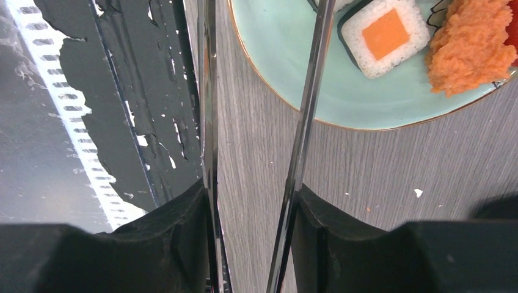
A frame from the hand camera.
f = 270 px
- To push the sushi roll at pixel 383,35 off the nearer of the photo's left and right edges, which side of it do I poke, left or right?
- left
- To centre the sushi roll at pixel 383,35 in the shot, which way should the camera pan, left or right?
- right
